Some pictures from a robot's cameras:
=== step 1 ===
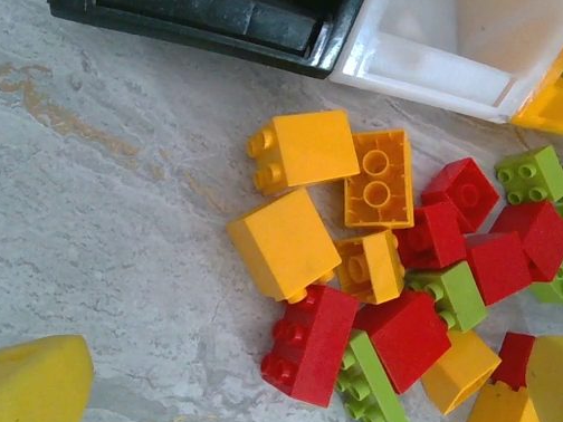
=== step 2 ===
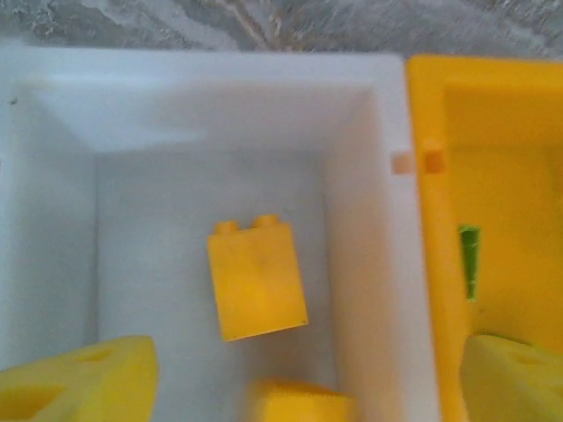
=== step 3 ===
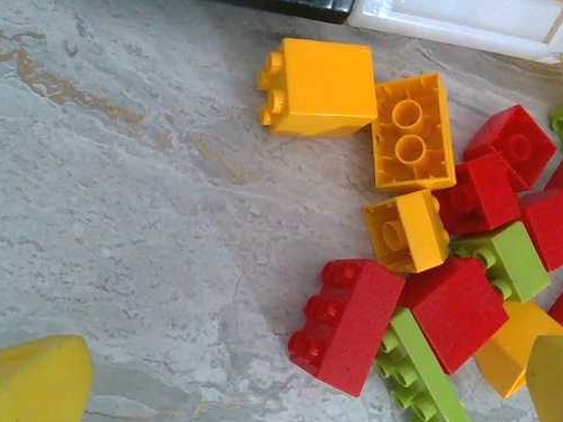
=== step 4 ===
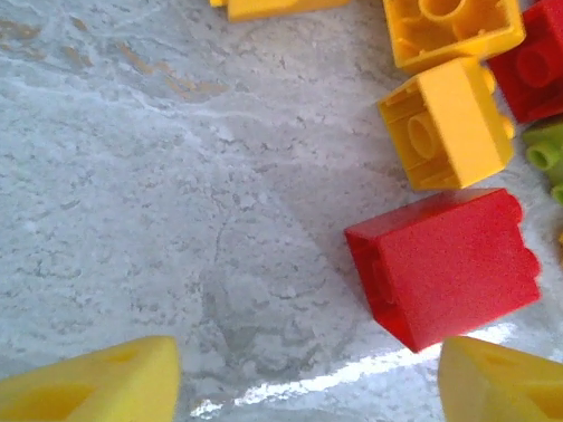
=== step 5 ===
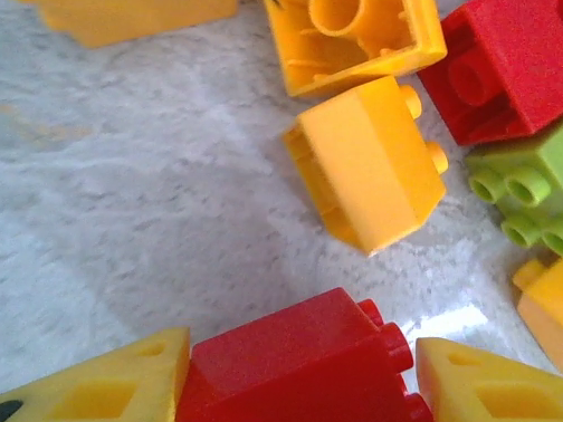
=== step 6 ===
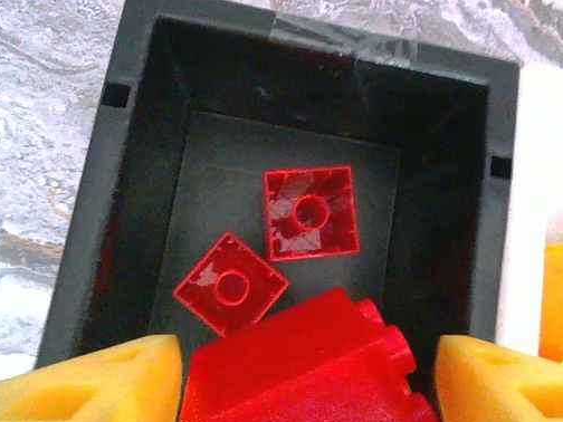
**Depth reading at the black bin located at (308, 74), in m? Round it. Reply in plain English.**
0.14 m, roughly.

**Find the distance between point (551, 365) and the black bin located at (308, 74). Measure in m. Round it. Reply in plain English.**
0.10 m

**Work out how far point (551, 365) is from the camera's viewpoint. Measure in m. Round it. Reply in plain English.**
About 0.07 m.

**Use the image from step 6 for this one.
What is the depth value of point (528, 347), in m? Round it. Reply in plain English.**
Around 0.12 m.

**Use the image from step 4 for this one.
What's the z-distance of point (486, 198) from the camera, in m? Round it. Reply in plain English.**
0.11 m, roughly.

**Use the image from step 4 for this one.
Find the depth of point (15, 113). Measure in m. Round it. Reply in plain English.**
Depth: 0.13 m.

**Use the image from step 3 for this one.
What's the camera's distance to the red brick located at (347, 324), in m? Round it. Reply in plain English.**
Around 0.16 m.

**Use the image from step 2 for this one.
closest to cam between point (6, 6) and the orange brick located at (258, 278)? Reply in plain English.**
That's the orange brick located at (258, 278).

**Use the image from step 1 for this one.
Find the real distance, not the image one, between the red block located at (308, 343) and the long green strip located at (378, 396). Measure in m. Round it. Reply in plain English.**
Looks like 0.04 m.

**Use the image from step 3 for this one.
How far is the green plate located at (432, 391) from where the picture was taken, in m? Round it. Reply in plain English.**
Somewhere near 0.17 m.

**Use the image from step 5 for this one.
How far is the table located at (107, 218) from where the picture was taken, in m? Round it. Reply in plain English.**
Somewhere near 0.11 m.

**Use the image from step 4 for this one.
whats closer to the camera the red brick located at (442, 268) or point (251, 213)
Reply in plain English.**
The nearer one is the red brick located at (442, 268).

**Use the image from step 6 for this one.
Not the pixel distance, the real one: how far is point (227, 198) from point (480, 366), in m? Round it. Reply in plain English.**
Roughly 0.14 m.

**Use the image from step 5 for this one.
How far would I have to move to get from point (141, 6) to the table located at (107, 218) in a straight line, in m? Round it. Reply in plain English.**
The distance is about 0.05 m.

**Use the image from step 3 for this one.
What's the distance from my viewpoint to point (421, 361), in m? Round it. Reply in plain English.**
0.17 m or so.

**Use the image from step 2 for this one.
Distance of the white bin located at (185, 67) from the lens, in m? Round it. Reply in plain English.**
It's about 0.12 m away.

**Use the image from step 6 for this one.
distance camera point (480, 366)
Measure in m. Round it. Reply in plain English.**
Looks like 0.07 m.

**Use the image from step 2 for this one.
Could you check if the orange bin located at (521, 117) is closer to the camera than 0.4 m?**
Yes.

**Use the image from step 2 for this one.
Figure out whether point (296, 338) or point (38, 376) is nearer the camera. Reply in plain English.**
Point (38, 376) is nearer the lens.

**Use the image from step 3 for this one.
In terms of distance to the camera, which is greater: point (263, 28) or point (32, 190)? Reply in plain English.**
Looks like point (263, 28).

